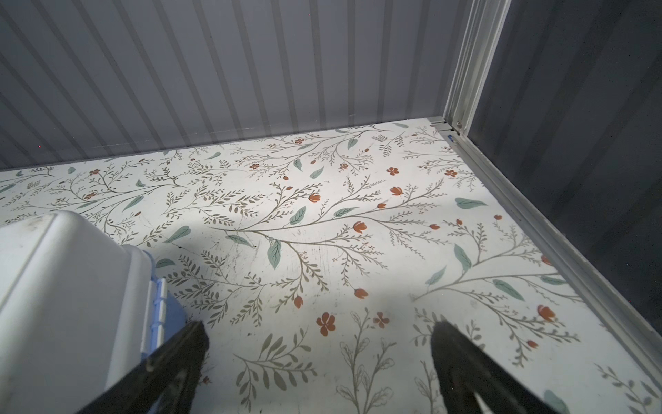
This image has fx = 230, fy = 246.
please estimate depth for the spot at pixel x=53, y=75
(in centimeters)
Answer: ~39.3 centimetres.
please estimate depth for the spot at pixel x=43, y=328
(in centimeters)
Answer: ~10.0 centimetres.
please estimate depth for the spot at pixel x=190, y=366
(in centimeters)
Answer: ~8.4 centimetres.
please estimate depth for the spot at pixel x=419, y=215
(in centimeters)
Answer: ~26.6 centimetres.
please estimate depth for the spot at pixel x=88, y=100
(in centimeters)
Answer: ~42.1 centimetres.
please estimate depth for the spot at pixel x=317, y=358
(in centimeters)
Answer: ~17.9 centimetres.
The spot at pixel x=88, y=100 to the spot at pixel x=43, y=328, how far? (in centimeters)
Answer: ~49.3 centimetres.
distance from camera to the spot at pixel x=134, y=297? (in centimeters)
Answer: ~14.4 centimetres.
